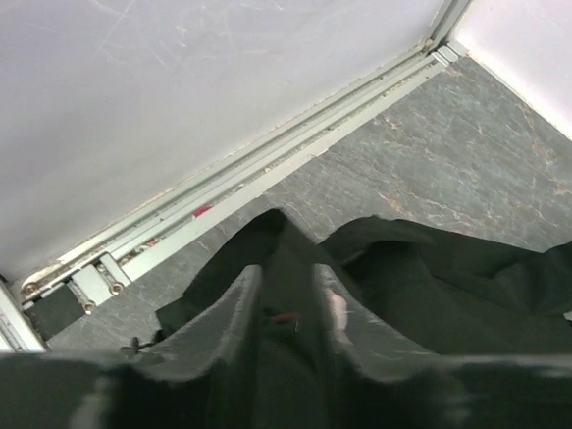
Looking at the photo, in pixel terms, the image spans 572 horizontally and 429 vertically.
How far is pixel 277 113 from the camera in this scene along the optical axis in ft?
1.761

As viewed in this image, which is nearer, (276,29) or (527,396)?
(527,396)

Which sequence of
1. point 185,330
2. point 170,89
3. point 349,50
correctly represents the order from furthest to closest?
point 349,50 → point 170,89 → point 185,330

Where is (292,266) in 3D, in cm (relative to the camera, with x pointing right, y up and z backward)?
(0.6, -4.7, -38.2)

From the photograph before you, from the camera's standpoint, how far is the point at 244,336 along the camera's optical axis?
9.9 cm

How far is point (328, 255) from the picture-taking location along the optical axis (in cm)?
39.6

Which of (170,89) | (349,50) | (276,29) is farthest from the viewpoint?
(349,50)

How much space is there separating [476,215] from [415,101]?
18.6 centimetres

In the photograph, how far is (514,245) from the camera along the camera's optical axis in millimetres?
510

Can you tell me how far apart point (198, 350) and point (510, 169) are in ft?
1.959

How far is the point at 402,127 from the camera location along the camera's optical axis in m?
0.568

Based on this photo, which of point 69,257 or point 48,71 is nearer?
point 48,71

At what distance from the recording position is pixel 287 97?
1.740 ft

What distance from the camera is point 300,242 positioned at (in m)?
0.401

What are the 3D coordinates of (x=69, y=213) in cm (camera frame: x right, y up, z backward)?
(-20.2, 0.1, -39.7)

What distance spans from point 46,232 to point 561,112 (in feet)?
2.349

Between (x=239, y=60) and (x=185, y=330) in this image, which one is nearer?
(x=185, y=330)

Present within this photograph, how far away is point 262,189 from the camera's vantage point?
47.9 centimetres

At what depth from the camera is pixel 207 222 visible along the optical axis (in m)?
0.452

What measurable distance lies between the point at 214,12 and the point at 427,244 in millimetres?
289

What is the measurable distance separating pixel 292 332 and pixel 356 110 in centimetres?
34.9

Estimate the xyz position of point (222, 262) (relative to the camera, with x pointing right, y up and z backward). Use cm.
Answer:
(-5.9, -4.5, -39.2)

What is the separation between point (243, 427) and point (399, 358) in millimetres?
48
